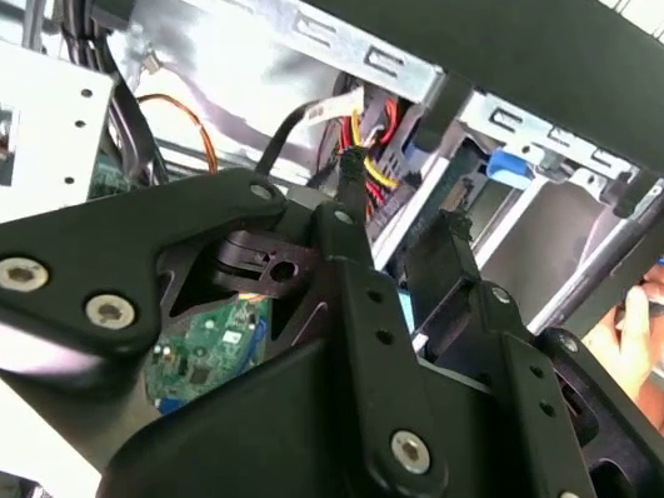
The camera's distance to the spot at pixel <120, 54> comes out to 23.1 centimetres.
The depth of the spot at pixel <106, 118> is 15.0 centimetres.
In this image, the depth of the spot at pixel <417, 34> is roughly 13.6 centimetres.
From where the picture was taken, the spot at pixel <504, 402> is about 8.4 centimetres away.
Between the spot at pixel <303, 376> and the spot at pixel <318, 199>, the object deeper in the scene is the spot at pixel <318, 199>.
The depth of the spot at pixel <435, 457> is 6.4 centimetres.
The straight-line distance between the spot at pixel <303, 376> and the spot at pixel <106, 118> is 11.4 centimetres.
